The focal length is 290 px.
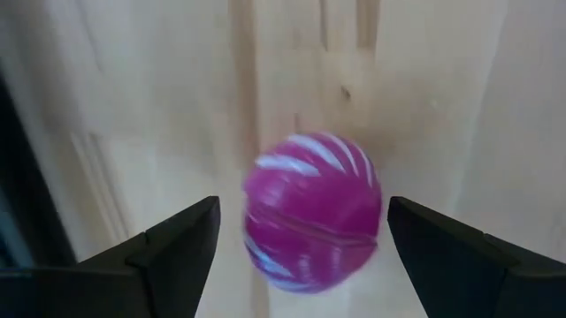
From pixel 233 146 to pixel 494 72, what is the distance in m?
0.10

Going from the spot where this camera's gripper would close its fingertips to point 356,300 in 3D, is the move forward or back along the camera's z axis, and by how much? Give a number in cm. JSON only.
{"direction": "forward", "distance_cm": 3.8}

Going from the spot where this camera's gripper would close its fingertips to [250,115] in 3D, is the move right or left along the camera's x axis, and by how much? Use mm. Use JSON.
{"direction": "left", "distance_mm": 23}

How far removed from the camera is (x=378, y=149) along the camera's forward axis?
0.370 feet

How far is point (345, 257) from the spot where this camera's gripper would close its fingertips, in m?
0.02

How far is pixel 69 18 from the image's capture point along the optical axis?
0.307ft

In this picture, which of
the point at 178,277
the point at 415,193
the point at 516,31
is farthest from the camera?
the point at 415,193

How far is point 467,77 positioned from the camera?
0.331 feet

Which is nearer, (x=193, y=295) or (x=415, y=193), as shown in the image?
(x=193, y=295)

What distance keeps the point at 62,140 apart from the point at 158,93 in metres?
0.05

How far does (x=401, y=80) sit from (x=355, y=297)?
0.11 meters

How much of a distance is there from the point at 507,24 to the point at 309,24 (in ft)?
0.21

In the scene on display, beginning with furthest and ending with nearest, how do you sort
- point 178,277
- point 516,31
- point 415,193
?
point 415,193, point 516,31, point 178,277

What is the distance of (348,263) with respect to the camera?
9.1cm

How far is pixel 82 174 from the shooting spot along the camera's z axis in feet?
0.39

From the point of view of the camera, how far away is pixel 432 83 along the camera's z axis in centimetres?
10.2

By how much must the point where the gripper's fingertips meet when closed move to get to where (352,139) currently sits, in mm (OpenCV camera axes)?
(16, -28, 1)

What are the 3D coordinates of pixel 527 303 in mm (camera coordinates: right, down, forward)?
(46, 27, 54)

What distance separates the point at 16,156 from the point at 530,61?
0.19 metres

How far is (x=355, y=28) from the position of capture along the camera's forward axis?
0.10 meters

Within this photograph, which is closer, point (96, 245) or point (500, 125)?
point (500, 125)

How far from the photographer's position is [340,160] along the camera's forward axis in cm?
9.0

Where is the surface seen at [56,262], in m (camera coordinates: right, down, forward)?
(-0.105, 0.046, 0.130)

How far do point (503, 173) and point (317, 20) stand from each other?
0.318 feet

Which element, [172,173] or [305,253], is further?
[172,173]

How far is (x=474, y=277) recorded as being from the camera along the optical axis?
6.7 centimetres

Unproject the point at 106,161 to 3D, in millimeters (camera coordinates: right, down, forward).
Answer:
(-72, 0, 115)
